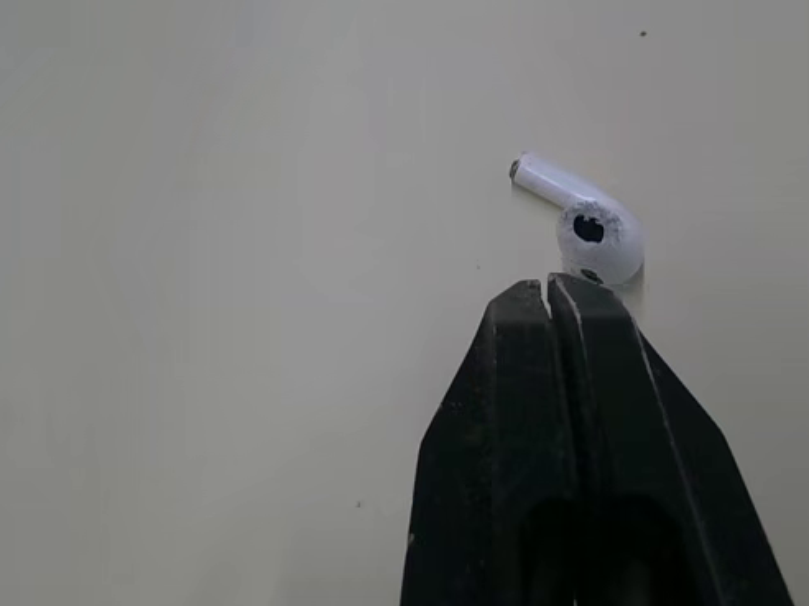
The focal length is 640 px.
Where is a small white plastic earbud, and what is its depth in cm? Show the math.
Pixel: (599, 235)
Edge pixels: (511, 165), (635, 273)
Size in the image = √((635 − 511)² + (273 − 165)²) = 164 px
Real size ≈ 3.1 cm
Depth = focal length × real size / size in the image = 640 × 3.1 / 164 = 12.1 cm
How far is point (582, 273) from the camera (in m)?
0.12
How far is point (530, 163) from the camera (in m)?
0.12
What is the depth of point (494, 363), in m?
0.07
